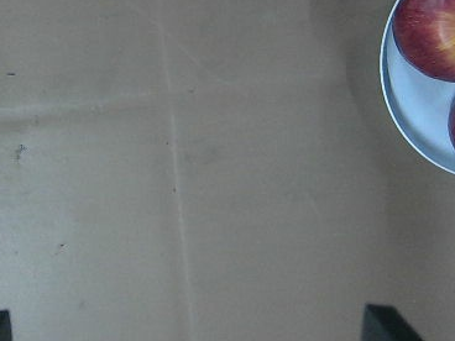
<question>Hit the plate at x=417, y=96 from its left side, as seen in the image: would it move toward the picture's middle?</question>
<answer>no</answer>
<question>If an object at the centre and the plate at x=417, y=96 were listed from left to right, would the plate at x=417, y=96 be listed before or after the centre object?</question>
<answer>after</answer>
